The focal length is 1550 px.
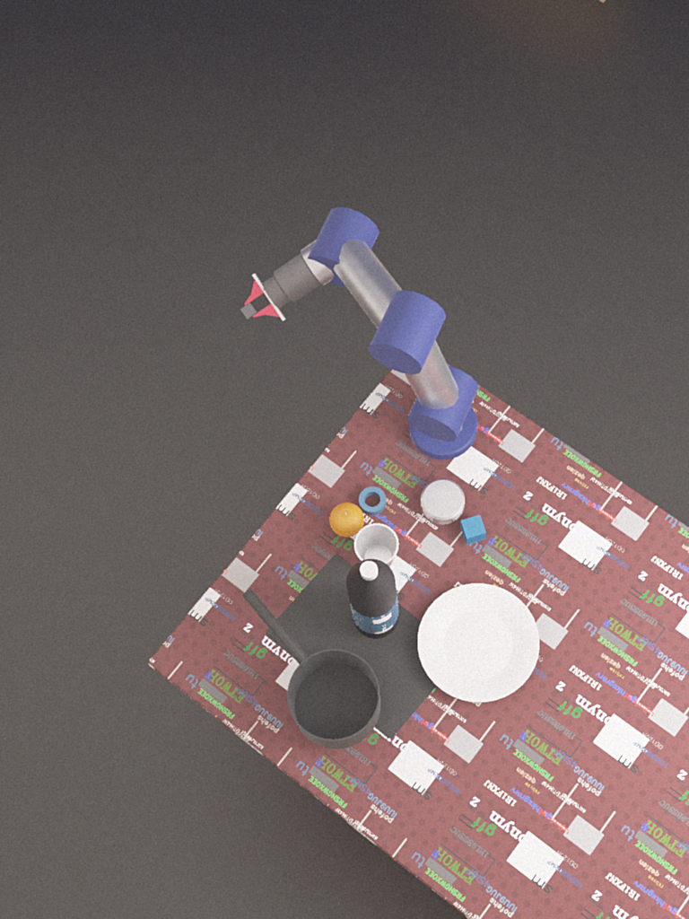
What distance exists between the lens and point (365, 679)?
9.593ft

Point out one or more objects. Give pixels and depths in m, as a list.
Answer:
- cup (377, 543): 3.015 m
- plate (478, 643): 2.936 m

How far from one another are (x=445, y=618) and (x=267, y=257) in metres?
1.521

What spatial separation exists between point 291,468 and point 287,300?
3.429 feet

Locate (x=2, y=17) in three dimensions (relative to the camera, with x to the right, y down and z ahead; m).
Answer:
(-0.991, -1.279, 4.485)

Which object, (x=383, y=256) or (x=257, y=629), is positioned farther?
(x=383, y=256)

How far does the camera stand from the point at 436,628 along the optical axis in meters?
2.944

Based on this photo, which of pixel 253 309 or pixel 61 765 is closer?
pixel 253 309

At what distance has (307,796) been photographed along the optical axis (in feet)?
11.924

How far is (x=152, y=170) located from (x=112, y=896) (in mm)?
1932

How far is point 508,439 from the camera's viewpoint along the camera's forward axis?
3085 millimetres

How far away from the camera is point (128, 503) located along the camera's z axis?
3.924 meters

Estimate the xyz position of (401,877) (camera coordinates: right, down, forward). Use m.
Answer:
(0.131, 0.959, 3.556)

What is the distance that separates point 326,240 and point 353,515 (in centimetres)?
52.9

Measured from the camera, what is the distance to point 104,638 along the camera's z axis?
12.471 ft

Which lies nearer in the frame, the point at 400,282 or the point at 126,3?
the point at 400,282

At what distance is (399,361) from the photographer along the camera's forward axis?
2.730 metres

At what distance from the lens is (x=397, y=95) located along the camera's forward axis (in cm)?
430.9
